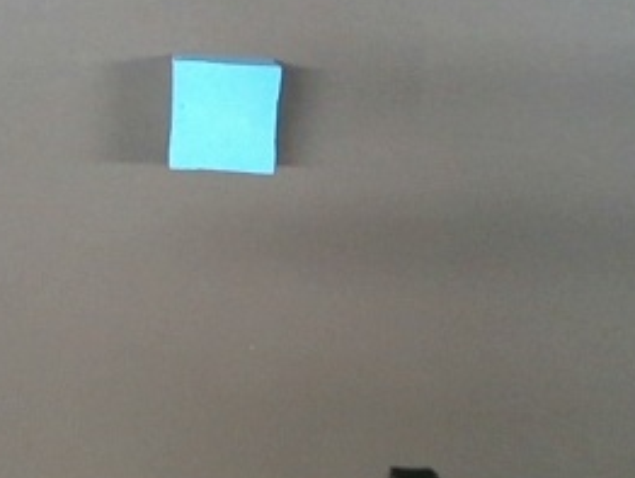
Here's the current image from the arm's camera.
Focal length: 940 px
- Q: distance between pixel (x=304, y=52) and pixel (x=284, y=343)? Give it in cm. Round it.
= 19
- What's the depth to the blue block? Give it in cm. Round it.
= 51
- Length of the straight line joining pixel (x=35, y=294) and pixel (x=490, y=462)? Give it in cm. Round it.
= 32
